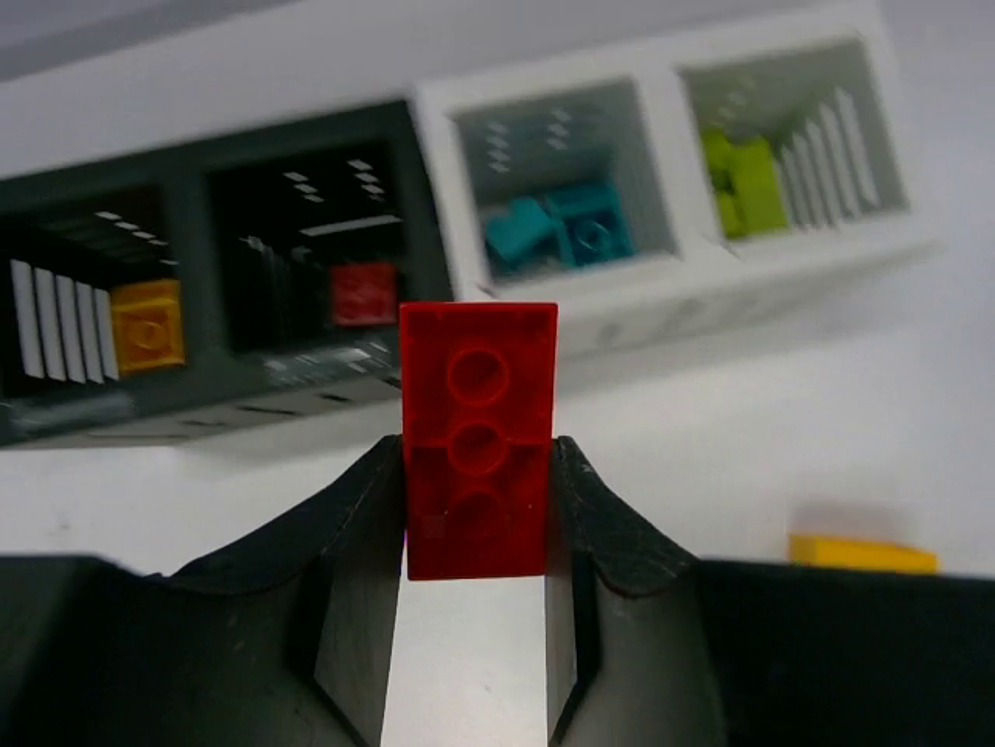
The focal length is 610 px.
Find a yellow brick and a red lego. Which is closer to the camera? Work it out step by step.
Yellow brick: pixel (806, 548), depth ~ 32.6 cm
Red lego: pixel (478, 361), depth ~ 12.9 cm
Compare the depths: 12.9 < 32.6
Closer to the camera: red lego
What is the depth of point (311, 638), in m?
0.07
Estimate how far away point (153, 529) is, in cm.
35.3
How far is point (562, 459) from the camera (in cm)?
12.5
